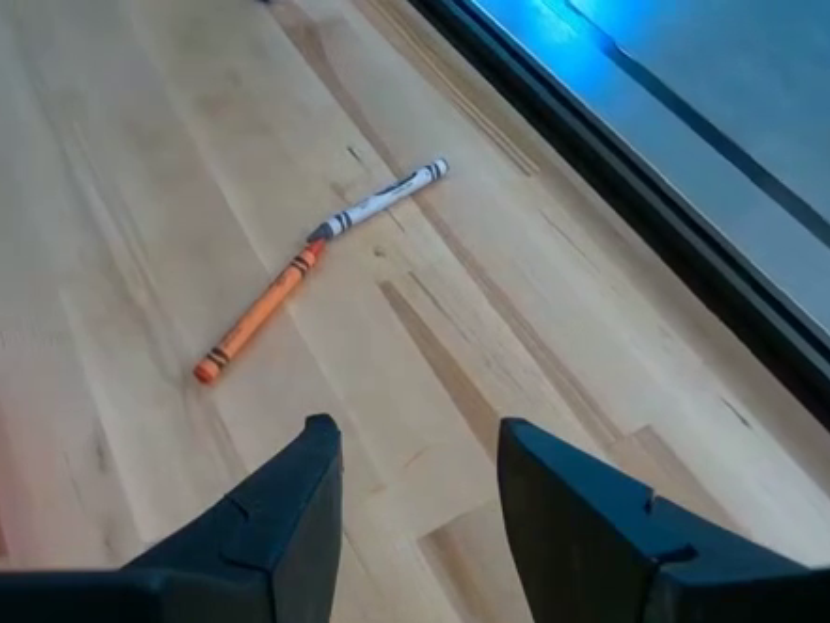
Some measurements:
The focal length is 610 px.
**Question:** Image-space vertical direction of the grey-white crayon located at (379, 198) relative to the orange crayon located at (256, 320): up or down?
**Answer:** up

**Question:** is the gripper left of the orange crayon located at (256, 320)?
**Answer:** Nope

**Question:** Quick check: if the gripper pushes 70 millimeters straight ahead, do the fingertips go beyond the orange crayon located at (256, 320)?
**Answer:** Nope

